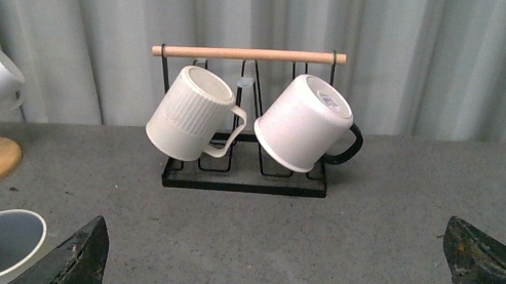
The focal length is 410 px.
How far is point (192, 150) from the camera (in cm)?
51.8
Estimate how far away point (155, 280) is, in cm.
43.0
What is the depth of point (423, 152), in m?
0.651
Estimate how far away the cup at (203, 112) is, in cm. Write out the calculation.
Real size ≈ 11.5 cm
Edges: (174, 157), (224, 81)
Size in pixels = √((224 − 174)² + (157 − 81)²) = 91 px
Distance from the camera = focal length × real size / size in pixels = 410 × 11.5 / 91 = 51.8 cm
